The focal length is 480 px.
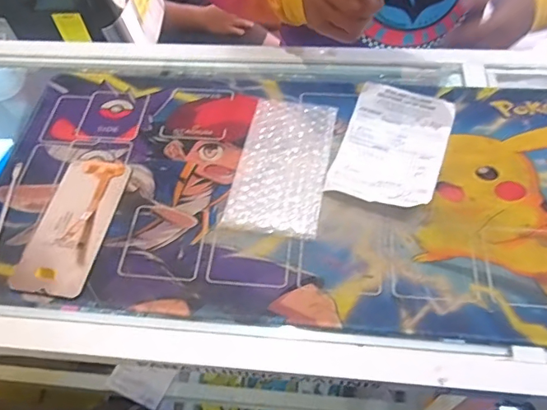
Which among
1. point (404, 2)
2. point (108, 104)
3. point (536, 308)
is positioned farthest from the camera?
point (404, 2)

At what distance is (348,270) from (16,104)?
2.573ft

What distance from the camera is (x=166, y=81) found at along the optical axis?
23.27 inches

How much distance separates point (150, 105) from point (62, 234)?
185mm

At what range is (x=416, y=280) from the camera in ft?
1.407

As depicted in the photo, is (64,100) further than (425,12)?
No

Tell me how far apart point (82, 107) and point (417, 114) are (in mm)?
389

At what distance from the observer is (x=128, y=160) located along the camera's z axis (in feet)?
1.705

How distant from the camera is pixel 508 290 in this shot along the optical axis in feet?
1.365

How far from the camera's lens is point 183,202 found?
488mm

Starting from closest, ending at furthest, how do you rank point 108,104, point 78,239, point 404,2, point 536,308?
point 536,308
point 78,239
point 108,104
point 404,2

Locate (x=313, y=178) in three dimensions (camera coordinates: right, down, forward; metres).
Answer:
(0.041, -0.027, 0.487)

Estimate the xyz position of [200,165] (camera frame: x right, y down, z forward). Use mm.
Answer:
(-79, -43, 514)

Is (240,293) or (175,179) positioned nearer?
(240,293)

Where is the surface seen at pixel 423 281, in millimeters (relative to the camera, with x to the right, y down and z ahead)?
(133, 69, 427)

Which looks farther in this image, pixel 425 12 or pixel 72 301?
pixel 425 12

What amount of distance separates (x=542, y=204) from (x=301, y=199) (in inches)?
9.24

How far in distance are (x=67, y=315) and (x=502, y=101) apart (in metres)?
0.503

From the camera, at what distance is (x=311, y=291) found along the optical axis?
42.8 centimetres

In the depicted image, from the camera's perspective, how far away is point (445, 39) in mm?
745

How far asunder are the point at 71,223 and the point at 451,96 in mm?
439

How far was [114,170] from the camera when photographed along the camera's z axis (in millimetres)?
511

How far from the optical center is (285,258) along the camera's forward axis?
17.61 inches
